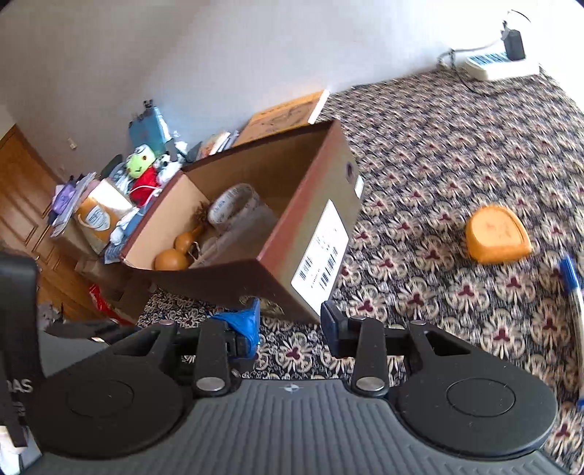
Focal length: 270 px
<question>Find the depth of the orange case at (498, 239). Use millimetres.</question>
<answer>193 millimetres</answer>
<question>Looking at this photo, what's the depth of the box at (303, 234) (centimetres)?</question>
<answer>22.8 centimetres</answer>
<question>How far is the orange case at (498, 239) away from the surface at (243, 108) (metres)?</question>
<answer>0.796 metres</answer>
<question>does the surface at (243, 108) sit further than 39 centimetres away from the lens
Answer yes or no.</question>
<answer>Yes</answer>
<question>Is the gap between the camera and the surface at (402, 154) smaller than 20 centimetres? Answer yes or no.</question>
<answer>No</answer>
